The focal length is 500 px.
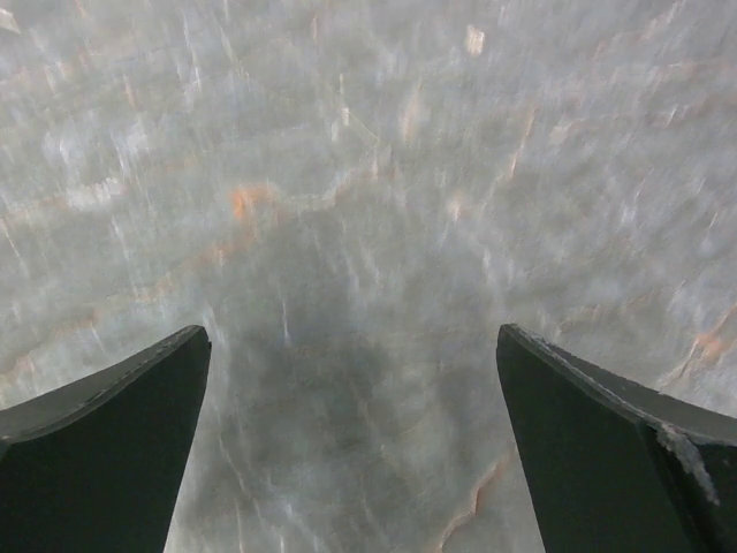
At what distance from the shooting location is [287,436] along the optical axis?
0.166 metres

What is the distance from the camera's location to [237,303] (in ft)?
0.587

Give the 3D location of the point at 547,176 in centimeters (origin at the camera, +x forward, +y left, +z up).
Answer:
(20.7, -7.4, 4.1)

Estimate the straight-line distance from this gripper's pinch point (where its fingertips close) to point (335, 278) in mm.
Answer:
40

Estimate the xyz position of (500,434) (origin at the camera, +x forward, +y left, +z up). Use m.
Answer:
(0.171, -0.045, -0.054)

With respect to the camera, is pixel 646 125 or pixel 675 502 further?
pixel 646 125

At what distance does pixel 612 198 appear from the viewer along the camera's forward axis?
0.206 metres

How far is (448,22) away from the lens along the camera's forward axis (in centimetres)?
22.9

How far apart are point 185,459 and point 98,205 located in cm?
11.1

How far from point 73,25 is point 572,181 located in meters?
0.225

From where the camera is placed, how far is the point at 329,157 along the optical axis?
0.202 meters

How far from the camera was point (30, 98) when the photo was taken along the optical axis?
200 mm

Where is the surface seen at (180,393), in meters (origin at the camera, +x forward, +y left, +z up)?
(0.124, 0.047, -0.029)

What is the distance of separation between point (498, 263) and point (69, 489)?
0.510ft

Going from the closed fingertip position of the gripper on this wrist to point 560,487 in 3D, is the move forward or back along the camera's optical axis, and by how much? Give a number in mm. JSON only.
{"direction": "back", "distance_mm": 43}

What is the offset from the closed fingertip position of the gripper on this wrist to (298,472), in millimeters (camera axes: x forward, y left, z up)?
(13, 18, -47)

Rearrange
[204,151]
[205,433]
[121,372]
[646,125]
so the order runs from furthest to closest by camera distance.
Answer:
[646,125] > [204,151] > [205,433] > [121,372]

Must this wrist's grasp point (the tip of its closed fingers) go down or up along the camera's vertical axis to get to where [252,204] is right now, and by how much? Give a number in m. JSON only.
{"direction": "up", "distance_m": 0.046}

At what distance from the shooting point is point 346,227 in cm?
19.2

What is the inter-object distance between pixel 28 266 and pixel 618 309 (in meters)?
0.220

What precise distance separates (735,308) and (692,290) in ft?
0.057

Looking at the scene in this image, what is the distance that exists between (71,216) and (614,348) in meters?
0.209

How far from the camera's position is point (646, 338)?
0.187 meters

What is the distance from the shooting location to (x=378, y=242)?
0.191 m

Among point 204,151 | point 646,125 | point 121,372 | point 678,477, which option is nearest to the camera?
point 678,477

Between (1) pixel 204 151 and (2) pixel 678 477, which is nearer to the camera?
(2) pixel 678 477

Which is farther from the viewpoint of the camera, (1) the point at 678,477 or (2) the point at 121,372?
(2) the point at 121,372
